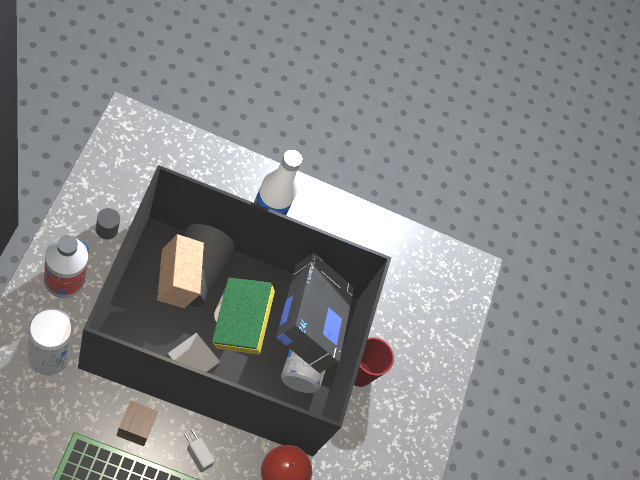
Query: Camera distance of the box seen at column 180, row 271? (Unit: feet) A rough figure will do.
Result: 5 feet
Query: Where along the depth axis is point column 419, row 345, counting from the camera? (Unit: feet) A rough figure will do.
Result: 6 feet
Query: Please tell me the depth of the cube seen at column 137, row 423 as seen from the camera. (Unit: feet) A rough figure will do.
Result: 5 feet
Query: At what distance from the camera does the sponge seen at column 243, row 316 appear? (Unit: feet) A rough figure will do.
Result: 5 feet
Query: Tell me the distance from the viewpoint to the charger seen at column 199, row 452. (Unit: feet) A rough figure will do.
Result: 5 feet
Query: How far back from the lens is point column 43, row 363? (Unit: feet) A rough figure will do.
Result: 5 feet
